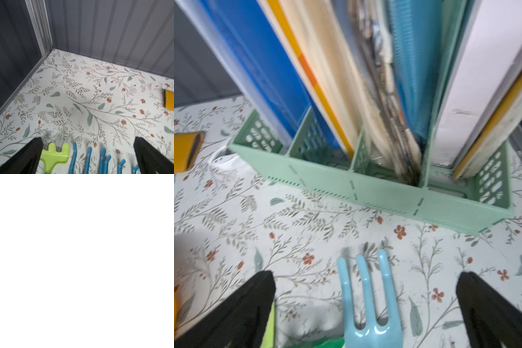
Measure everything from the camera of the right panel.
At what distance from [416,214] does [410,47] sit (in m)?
0.180

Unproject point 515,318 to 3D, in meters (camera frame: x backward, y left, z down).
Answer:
(-0.059, -0.055, 0.044)

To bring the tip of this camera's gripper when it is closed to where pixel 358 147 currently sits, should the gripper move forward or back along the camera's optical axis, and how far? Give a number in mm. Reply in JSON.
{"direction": "forward", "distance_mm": 137}

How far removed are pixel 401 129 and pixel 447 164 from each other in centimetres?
13.3

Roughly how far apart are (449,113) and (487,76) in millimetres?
50

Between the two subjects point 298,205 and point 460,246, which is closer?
point 460,246

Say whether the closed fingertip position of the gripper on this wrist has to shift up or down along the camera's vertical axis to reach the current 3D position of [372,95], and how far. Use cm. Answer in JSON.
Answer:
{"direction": "up", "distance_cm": 11.2}

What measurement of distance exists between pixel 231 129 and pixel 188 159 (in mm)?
87

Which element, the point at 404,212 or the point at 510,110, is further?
the point at 404,212

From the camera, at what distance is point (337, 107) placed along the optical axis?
23.3cm

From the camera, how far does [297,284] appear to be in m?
0.263

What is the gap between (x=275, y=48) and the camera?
206mm

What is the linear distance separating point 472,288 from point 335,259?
0.690 ft

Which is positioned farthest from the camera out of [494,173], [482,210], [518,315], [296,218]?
[296,218]

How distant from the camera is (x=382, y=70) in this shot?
0.478 feet

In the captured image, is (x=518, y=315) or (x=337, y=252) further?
(x=337, y=252)

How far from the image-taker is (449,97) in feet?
0.613

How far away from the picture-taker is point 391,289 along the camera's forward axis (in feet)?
0.771

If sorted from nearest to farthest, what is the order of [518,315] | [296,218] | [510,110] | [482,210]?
[518,315] → [510,110] → [482,210] → [296,218]

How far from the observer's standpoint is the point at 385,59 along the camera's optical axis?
0.141m

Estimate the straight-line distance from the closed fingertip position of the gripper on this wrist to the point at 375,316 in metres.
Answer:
0.174

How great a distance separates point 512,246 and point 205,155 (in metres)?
0.513

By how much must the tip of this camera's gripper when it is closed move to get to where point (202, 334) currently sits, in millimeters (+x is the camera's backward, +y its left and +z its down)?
(31, 54, -4)

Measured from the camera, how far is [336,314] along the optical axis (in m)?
0.240

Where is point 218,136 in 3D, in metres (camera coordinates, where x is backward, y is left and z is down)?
(-0.407, 0.248, -0.068)

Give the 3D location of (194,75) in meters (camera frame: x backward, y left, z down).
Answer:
(-0.443, 0.319, -0.193)

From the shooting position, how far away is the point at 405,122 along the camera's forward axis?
0.198 metres
